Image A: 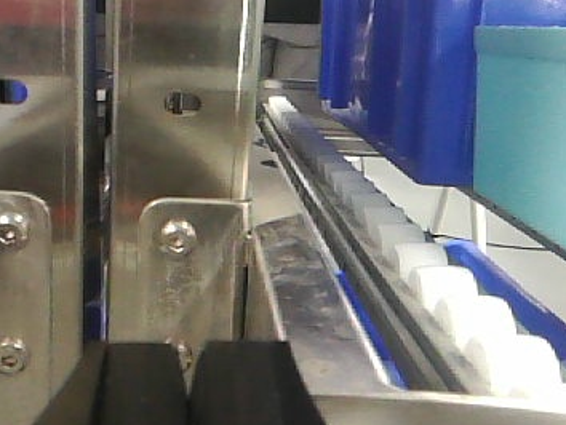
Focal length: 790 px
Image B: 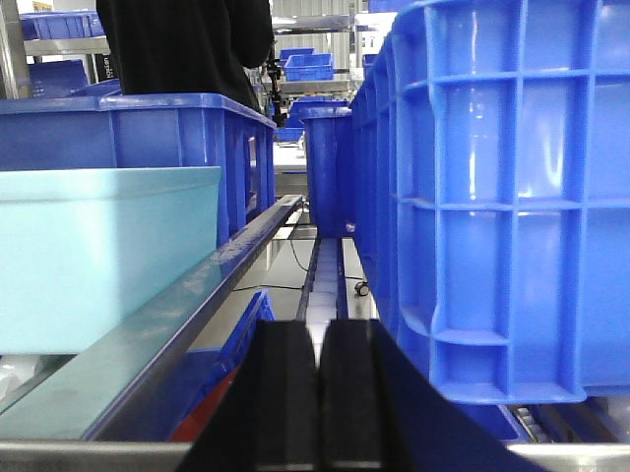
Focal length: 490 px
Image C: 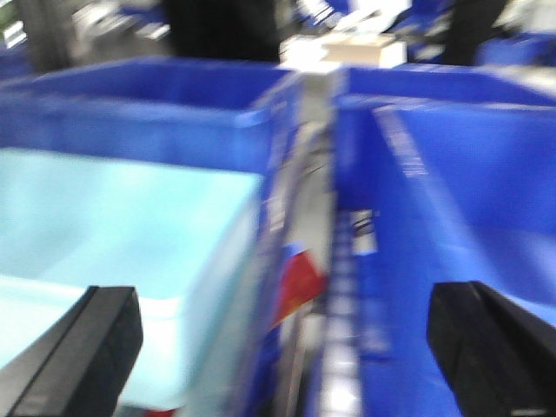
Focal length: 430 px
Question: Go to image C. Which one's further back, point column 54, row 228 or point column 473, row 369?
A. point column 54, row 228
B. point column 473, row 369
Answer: A

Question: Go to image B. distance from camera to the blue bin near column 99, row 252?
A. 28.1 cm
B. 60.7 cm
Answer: A

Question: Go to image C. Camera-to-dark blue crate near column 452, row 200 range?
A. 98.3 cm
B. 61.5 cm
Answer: B

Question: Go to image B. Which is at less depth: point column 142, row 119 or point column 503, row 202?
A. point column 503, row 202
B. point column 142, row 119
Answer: A

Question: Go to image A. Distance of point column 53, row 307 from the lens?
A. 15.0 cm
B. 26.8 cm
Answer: B

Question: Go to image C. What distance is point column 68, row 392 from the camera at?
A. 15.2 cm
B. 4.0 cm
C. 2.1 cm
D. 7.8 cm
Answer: D

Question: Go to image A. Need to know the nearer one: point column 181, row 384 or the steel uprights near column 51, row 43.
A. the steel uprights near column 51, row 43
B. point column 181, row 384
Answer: B

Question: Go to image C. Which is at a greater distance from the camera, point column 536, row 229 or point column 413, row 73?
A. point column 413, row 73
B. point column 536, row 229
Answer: A

